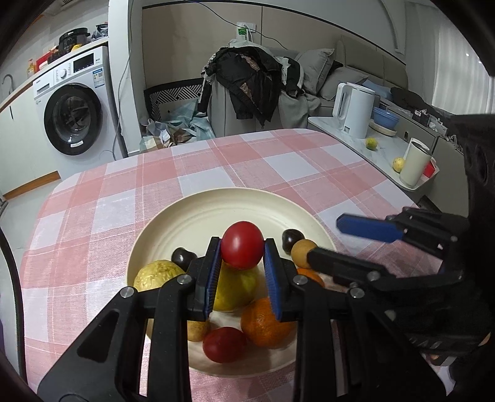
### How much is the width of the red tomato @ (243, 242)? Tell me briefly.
The width of the red tomato @ (243, 242) is 2.6 centimetres.

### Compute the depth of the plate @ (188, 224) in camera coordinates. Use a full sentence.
Seen from the camera, the plate @ (188, 224) lies at a depth of 20.7 centimetres.

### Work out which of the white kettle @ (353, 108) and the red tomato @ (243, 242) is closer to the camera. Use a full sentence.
In the depth comparison of the white kettle @ (353, 108) and the red tomato @ (243, 242), the closer one is the red tomato.

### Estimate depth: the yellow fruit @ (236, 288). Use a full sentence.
The estimated depth of the yellow fruit @ (236, 288) from the camera is 12.1 centimetres.

